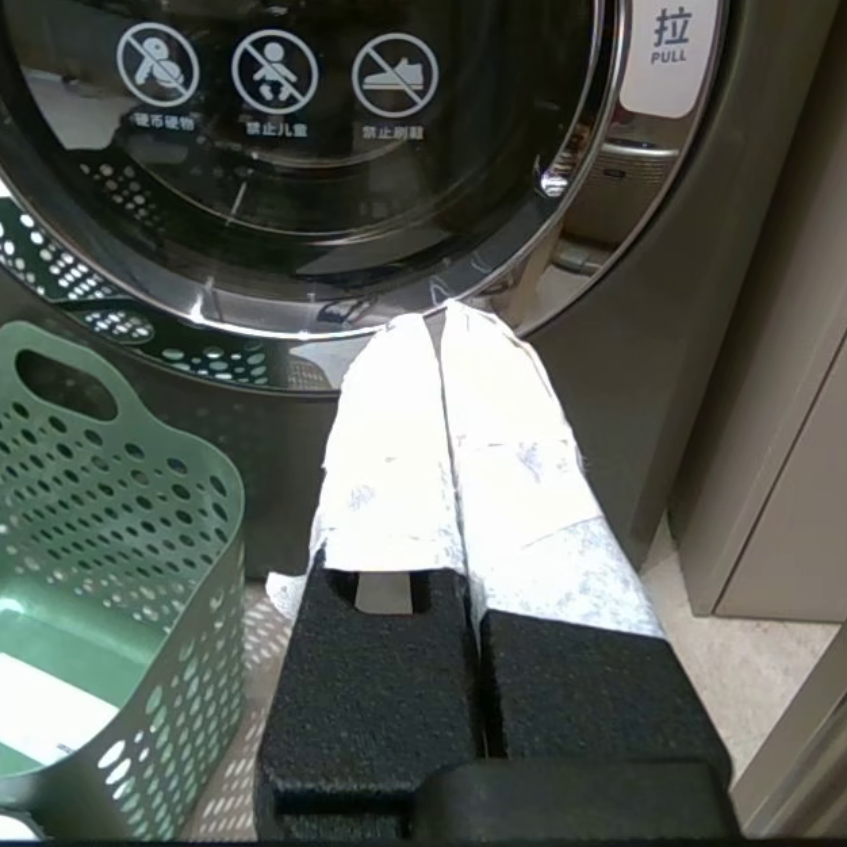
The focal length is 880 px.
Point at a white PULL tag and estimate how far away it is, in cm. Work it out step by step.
Position in the image: (674, 29)
Endpoints: (632, 24), (714, 34)
Apparent size = √((714 - 632)² + (34 - 24)²) = 83 px
Real size ≈ 4.9 cm
Distance = focal length · real size / apparent size = 880 · 4.9 / 83 = 52.0 cm
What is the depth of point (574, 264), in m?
0.622
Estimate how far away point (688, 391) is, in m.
0.730
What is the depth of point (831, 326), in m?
0.635
